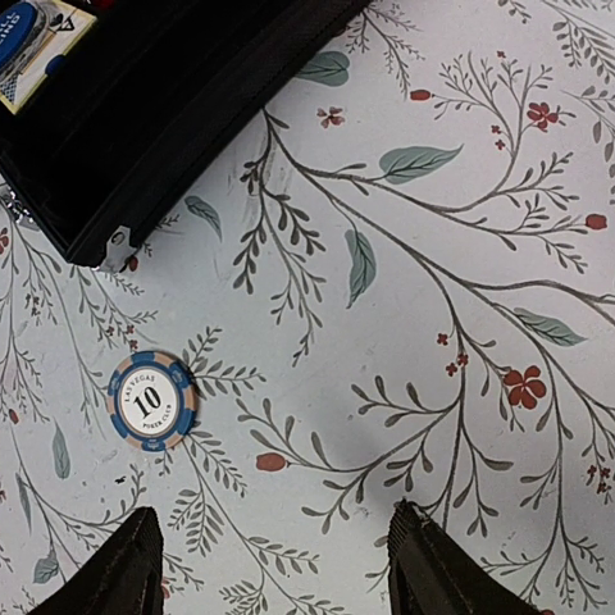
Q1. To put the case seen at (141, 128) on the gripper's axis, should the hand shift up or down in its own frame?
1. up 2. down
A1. 1

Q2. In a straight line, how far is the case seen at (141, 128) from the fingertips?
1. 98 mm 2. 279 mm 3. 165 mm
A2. 3

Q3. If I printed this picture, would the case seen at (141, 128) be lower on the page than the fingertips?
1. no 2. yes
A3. 1

